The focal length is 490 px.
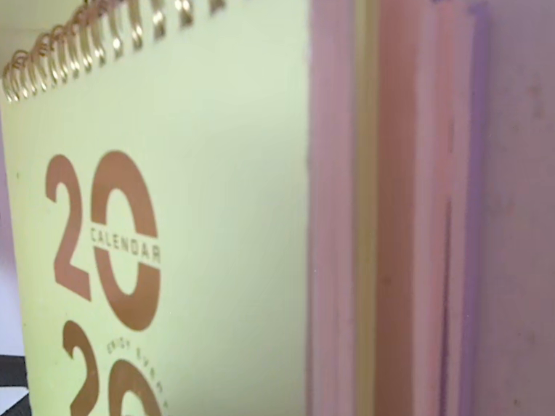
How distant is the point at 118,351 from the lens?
4.57 inches

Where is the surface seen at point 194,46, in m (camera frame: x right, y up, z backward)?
(-0.014, 0.023, -0.079)

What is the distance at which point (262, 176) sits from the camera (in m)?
0.07

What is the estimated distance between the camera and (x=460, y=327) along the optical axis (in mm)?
98

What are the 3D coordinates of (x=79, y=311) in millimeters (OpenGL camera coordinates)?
(-58, -28, -134)

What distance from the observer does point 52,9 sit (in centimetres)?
20.7

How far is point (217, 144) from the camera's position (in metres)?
0.08

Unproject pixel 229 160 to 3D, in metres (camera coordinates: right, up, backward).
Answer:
(-0.008, 0.007, -0.076)

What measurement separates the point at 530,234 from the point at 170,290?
6.6 centimetres

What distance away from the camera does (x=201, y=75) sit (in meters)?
0.08

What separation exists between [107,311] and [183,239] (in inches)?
1.75

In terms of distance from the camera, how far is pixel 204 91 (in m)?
0.08

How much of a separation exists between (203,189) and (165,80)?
0.78 inches

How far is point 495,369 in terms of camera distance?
98 mm

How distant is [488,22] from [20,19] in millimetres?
223

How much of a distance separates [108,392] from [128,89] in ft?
0.24

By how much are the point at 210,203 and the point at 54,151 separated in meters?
0.08

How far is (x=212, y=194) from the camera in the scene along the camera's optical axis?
8.0 centimetres
